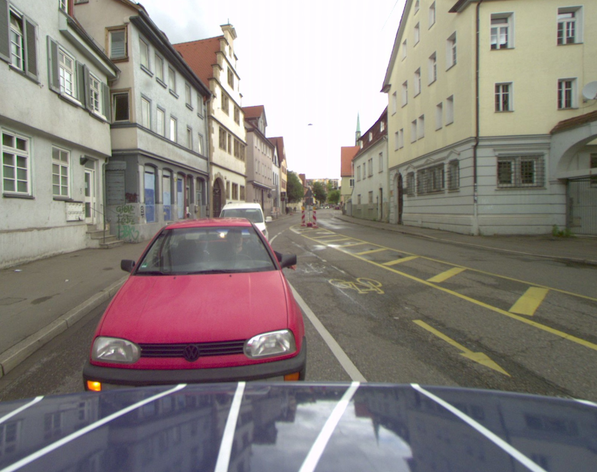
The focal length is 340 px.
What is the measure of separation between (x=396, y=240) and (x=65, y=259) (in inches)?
555

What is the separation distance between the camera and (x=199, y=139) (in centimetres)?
2106

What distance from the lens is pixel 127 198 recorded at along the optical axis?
1310 cm

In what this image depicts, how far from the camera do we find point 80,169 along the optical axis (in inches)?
412

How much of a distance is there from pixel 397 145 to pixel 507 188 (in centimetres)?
1056

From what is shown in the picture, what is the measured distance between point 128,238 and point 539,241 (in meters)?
16.8

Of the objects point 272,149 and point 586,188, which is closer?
point 586,188

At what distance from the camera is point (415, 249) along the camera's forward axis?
1379 centimetres

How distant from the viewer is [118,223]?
43.4ft

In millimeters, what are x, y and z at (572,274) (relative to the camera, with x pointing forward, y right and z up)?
(9500, 6407, -880)

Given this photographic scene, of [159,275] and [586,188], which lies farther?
[586,188]

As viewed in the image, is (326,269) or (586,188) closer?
(326,269)

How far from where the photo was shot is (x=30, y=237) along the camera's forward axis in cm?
782

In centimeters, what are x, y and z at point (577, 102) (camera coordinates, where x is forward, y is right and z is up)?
(1682, 1192, 595)

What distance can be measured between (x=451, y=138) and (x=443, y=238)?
208 inches

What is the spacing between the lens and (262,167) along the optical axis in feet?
135

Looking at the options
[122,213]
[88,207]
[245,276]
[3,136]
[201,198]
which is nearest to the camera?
[245,276]

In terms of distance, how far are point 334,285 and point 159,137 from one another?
1221 centimetres

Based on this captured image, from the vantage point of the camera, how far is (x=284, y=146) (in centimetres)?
6048

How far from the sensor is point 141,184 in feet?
43.6

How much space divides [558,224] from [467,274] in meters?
11.1

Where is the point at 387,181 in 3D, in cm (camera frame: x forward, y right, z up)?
(2927, 692, 457)

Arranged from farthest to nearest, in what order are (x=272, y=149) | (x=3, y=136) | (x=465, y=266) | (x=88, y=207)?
1. (x=272, y=149)
2. (x=88, y=207)
3. (x=465, y=266)
4. (x=3, y=136)
